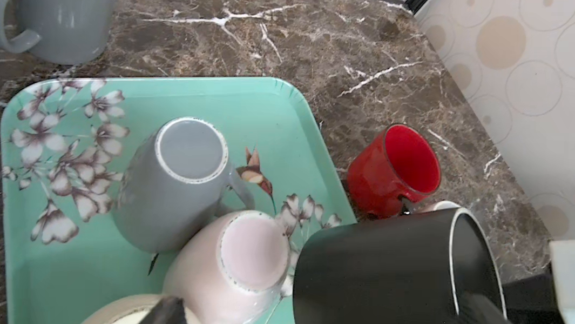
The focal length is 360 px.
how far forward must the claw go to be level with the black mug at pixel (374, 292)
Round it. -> Around 6 cm
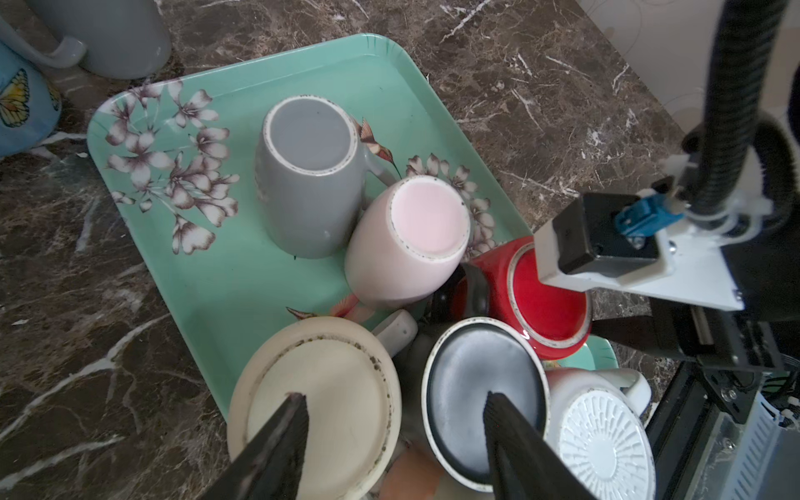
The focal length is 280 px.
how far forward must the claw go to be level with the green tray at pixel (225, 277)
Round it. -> Around 12 cm
